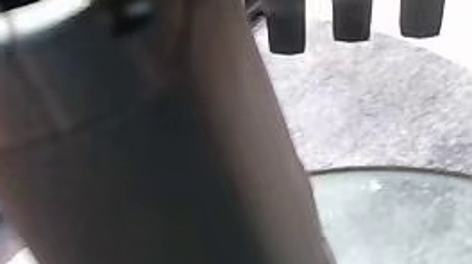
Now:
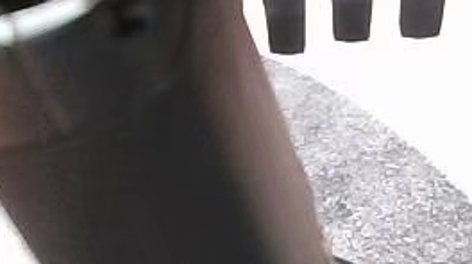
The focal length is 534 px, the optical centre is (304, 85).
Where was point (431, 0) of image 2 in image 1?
on the gripper
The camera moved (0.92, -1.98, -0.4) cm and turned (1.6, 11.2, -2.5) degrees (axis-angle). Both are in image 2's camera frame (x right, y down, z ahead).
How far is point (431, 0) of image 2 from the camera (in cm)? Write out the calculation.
Match in image 1: it moves with the camera, so can't triangulate
Depth by eye ≈ 13.1 cm
